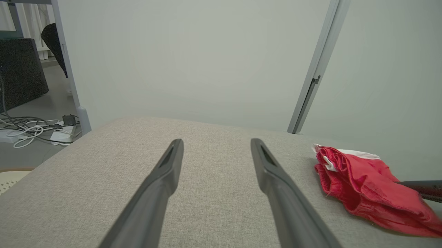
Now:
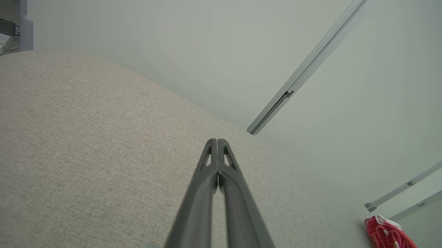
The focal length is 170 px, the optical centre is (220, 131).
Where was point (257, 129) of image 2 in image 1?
[298, 126]
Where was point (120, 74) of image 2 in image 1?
[159, 124]
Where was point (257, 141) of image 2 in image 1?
[300, 138]
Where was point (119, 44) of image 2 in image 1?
[151, 100]
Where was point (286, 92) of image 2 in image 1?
[313, 79]
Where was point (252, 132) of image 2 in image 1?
[294, 131]
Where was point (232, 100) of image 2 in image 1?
[261, 109]
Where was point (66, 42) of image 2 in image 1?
[113, 115]
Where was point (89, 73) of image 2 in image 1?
[137, 132]
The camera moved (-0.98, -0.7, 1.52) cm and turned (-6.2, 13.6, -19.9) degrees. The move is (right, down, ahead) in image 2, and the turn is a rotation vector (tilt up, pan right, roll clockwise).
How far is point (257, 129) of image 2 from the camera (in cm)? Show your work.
Same point in image 1: (298, 126)
Lens distortion: small
Without the rotation = (298, 126) rotated by (6.2, -13.6, 19.9) degrees = (254, 127)
Disparity in x = 254 - 257 = -3 px, too small to triangulate
Estimated depth ~ 81.8 cm
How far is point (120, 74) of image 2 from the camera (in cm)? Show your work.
Same point in image 1: (159, 124)
Lens distortion: small
Without the rotation = (159, 124) rotated by (6.2, -13.6, 19.9) degrees = (118, 73)
Disparity in x = 118 - 120 = -2 px, too small to triangulate
Estimated depth ~ 36.4 cm
